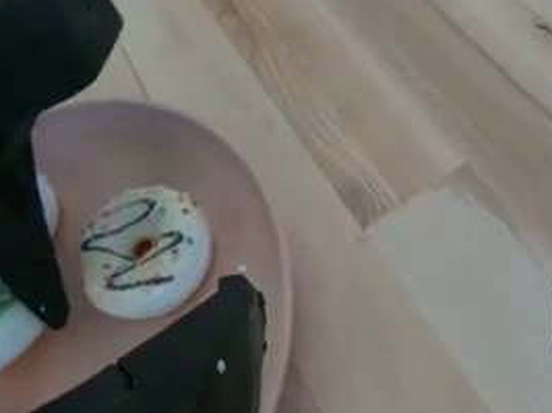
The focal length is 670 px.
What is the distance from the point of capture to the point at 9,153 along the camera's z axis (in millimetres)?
213

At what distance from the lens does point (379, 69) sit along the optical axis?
0.877ft

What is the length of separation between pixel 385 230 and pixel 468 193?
0.03m

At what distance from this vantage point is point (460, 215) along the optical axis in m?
0.22

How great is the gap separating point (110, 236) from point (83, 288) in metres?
0.02

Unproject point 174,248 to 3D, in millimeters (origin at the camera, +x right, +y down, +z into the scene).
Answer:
(-33, 14, 231)

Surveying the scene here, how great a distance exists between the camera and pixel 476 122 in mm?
239

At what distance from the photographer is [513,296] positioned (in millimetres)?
203

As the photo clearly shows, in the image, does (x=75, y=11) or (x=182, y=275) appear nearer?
(x=75, y=11)

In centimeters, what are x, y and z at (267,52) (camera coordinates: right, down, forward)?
(-0.3, -6.7, 29.5)

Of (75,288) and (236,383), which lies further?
(75,288)

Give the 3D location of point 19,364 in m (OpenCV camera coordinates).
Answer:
(-0.091, 0.056, 0.252)

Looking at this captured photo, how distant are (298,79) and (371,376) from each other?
130mm

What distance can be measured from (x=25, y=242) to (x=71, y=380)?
0.175 ft

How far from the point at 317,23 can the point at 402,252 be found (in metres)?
0.12

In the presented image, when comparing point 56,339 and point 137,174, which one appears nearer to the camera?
point 56,339

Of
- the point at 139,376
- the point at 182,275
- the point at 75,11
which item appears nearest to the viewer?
the point at 139,376

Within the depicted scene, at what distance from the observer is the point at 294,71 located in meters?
0.28

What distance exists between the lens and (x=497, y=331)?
0.20 meters

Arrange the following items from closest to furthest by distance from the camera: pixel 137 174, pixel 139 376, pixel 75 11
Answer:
1. pixel 139 376
2. pixel 75 11
3. pixel 137 174

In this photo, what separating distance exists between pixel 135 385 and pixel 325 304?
0.16 meters

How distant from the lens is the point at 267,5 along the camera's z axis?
31.0cm

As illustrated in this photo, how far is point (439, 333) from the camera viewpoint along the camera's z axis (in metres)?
0.21
